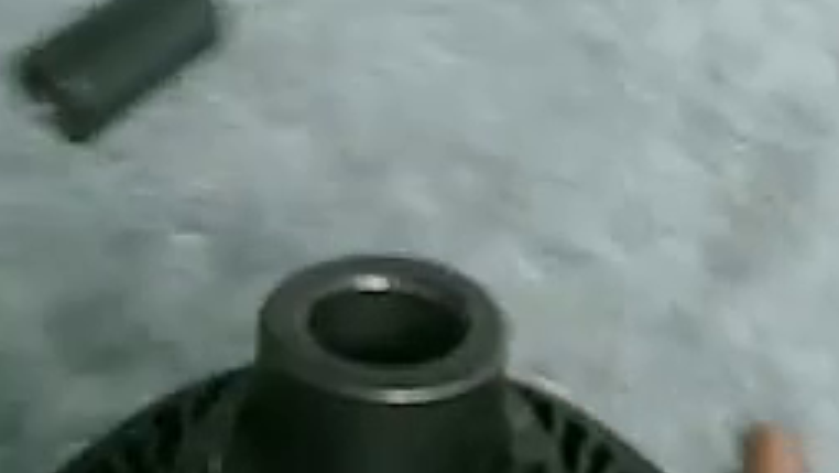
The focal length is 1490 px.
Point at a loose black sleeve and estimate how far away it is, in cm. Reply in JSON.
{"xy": [120, 44], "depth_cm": 23.8}
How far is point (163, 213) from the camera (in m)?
0.234
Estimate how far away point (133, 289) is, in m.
0.223
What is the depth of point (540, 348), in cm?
23.5
